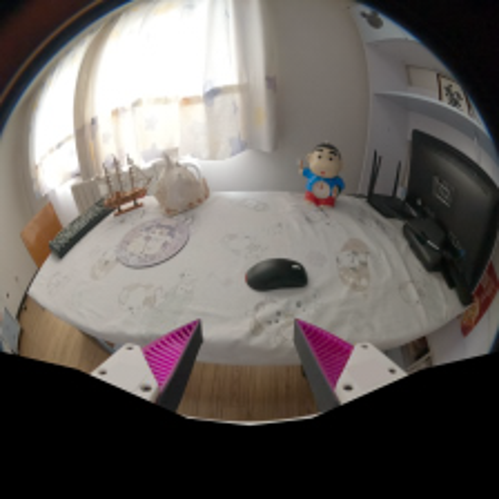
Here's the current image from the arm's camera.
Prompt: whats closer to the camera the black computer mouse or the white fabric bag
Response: the black computer mouse

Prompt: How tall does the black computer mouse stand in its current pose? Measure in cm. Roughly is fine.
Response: 3 centimeters

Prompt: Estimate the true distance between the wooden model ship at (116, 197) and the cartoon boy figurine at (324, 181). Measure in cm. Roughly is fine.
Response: 74 centimeters

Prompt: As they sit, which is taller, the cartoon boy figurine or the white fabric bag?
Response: the cartoon boy figurine

